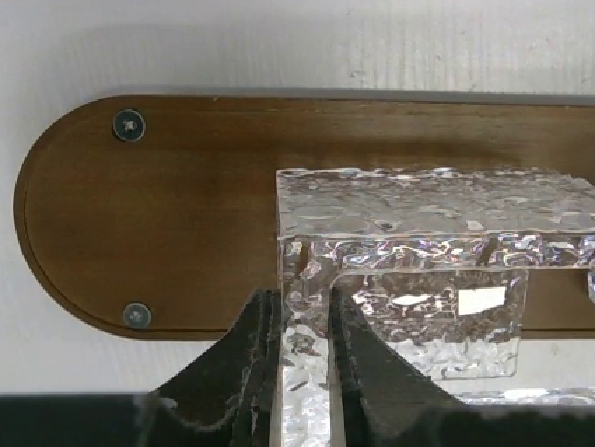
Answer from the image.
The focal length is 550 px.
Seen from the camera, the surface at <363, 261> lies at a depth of 0.128 meters.
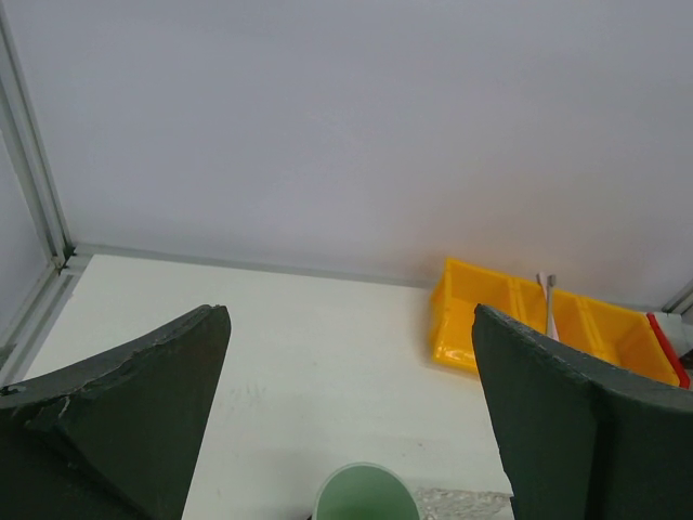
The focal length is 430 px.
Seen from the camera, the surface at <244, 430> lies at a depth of 0.507 meters.
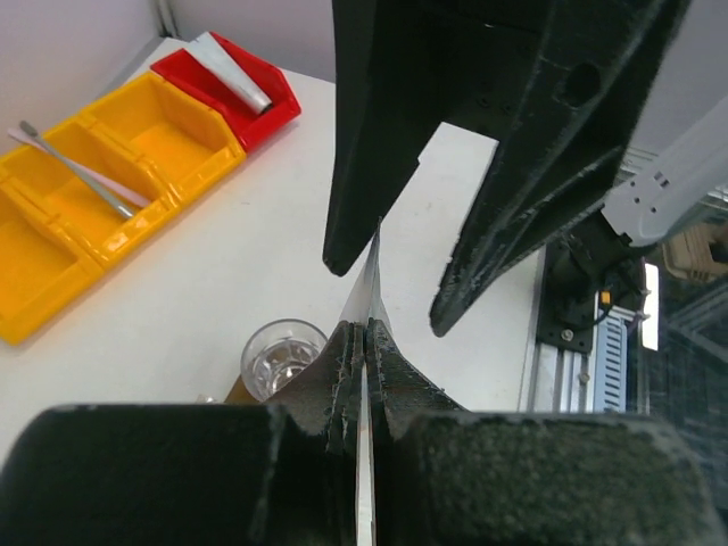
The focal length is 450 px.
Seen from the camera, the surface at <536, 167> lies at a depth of 0.111 meters.
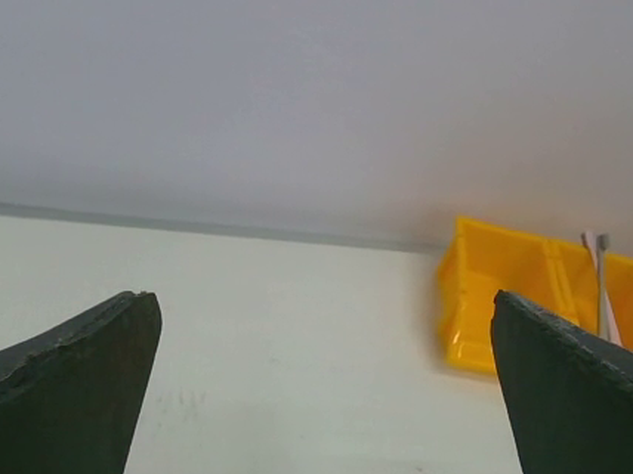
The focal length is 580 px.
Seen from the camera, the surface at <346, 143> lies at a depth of 0.665 meters.
